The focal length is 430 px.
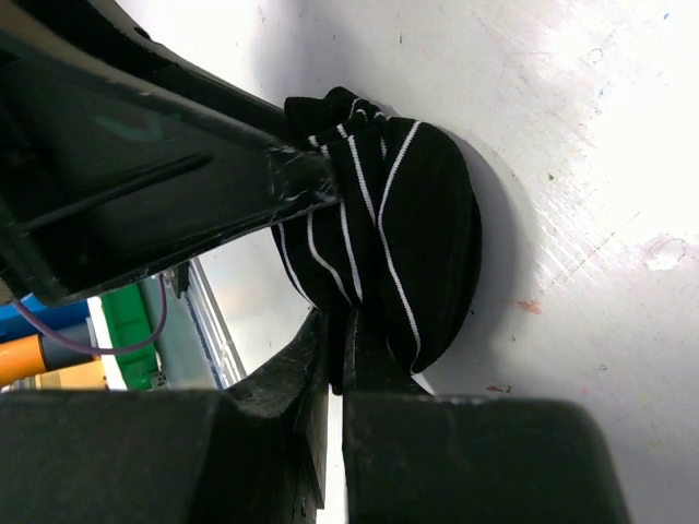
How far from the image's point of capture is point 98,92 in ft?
0.331

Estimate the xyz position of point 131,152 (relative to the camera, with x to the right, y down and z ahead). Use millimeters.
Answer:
(-59, -28, 111)

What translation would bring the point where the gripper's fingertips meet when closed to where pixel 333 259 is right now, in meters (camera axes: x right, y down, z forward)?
(-0.002, -0.019, -0.019)

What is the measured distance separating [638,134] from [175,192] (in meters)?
0.107

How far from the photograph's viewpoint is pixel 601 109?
7.7cm

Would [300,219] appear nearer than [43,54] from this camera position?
No

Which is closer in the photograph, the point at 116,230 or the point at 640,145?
the point at 640,145

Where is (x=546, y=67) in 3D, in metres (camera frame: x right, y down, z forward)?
(0.037, -0.038, 0.084)

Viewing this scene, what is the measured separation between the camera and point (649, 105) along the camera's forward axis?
7.1 centimetres

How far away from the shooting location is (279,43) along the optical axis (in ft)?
0.567

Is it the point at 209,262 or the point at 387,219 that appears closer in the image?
the point at 387,219

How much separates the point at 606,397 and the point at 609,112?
0.186 feet

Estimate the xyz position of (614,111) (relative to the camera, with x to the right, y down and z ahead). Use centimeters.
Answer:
(4.5, -2.6, 7.5)

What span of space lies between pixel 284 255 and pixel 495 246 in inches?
2.61

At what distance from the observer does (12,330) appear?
7.675 ft

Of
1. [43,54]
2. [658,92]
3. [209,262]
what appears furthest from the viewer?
[209,262]

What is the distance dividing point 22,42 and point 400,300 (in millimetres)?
106

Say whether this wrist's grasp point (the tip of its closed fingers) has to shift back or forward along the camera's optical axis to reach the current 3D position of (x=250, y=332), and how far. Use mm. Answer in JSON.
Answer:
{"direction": "forward", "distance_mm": 147}

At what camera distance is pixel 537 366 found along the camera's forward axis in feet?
0.332

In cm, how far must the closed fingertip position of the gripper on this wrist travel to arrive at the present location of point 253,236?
11.7

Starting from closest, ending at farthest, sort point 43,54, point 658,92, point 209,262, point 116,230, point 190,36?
point 658,92, point 43,54, point 116,230, point 190,36, point 209,262

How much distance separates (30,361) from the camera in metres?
2.295

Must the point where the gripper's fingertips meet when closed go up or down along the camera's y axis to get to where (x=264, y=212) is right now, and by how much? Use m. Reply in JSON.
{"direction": "up", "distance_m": 0.032}

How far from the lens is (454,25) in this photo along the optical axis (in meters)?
0.100

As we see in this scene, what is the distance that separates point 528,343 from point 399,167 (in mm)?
54

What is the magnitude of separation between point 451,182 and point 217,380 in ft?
1.225

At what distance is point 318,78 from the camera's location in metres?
0.154
